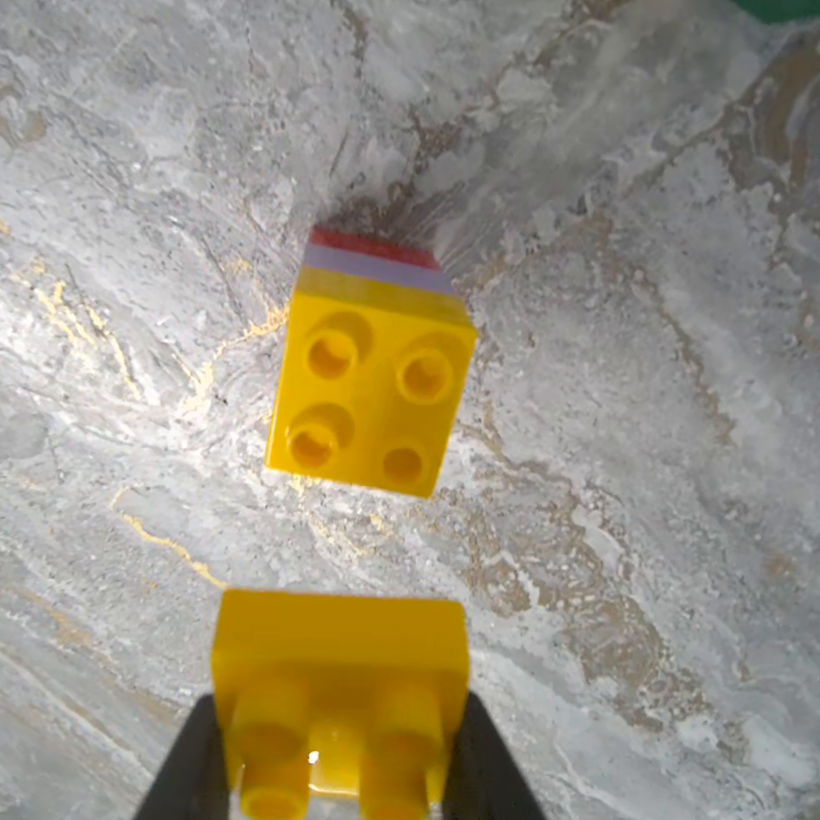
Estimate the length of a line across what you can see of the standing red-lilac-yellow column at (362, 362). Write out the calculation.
Actual span ≈ 3.0 cm
Edges: (284, 346), (465, 383)
Apparent span = √((465 − 284)² + (383 − 346)²) = 185 px
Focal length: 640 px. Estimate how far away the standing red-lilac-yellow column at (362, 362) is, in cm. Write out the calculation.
Distance = focal length × actual span ÷ apparent span = 640 × 3.0 ÷ 185 = 10.4 cm
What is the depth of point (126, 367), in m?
0.171
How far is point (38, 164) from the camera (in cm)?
15.3
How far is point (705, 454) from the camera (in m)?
0.180
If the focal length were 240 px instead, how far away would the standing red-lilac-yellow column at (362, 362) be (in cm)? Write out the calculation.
Distance = focal length × actual span ÷ apparent span = 240 × 3.0 ÷ 185 = 3.9 cm
